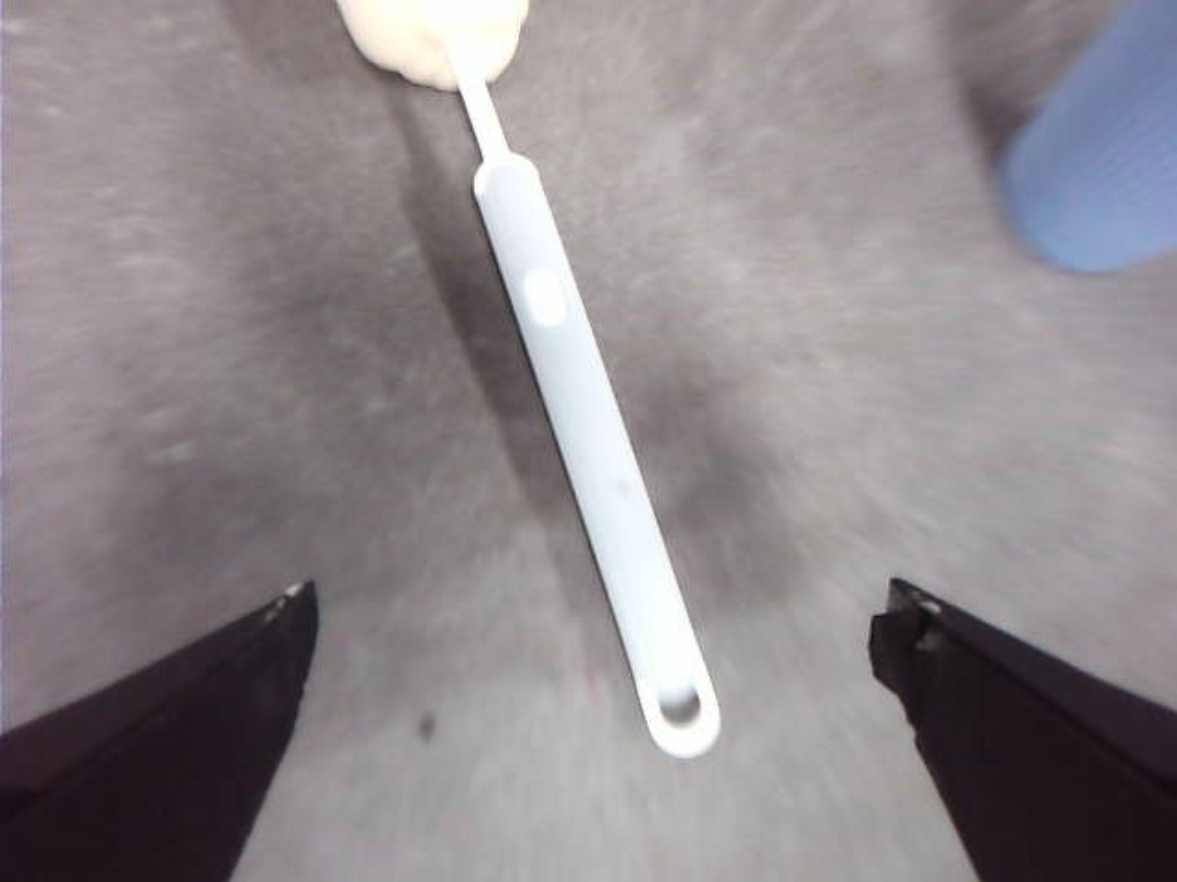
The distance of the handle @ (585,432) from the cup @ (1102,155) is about 16.6 cm.
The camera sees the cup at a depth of 23.7 cm.
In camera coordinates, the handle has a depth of 22.4 cm.
